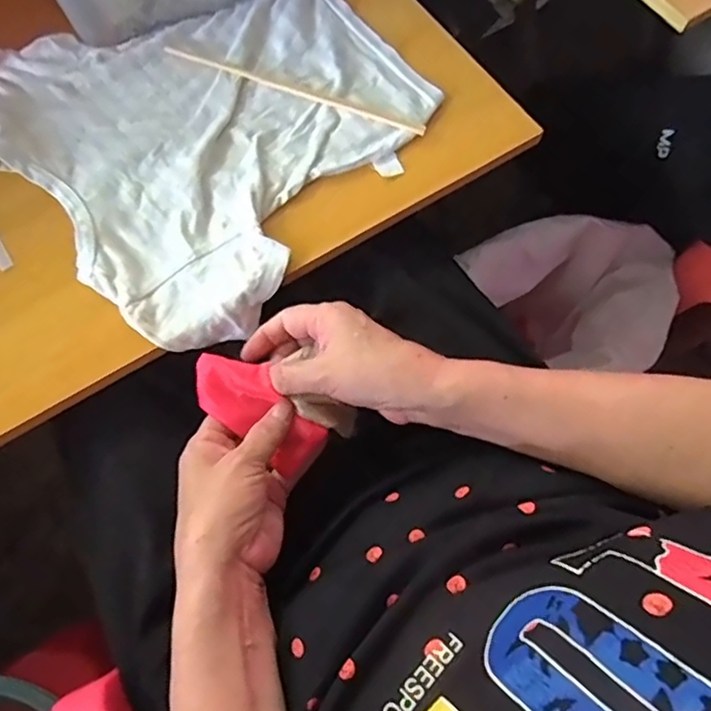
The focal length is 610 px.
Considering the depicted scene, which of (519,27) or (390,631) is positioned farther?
(519,27)

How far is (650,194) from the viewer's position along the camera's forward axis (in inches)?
28.88

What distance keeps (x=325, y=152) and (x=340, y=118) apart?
3.8cm

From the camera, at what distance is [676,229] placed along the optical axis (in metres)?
0.760

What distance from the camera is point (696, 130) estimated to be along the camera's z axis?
0.643 meters

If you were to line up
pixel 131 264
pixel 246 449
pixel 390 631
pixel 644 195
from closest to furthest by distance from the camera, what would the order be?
pixel 390 631 < pixel 246 449 < pixel 131 264 < pixel 644 195

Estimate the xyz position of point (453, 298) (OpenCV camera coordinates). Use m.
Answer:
(0.078, -0.045, 0.487)

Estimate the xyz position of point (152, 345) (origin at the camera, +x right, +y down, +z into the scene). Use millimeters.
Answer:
(-140, -7, 423)

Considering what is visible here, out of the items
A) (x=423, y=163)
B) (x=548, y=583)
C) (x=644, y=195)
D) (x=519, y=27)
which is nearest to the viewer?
(x=548, y=583)

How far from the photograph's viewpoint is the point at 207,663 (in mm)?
317

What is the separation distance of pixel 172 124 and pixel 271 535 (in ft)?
1.084

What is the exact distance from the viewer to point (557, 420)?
14.56 inches

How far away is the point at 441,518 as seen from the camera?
13.76 inches

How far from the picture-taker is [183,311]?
0.433 meters

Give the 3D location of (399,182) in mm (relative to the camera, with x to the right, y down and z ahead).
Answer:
(35, -137, 485)

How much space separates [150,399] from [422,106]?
12.62 inches

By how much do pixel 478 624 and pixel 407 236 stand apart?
1.003ft

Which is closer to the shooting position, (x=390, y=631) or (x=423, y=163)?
(x=390, y=631)

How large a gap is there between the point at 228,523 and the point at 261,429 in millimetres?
65

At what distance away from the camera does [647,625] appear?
8.58 inches

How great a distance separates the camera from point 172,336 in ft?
1.404

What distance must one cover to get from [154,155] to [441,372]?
0.939ft

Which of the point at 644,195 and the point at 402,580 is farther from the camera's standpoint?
the point at 644,195
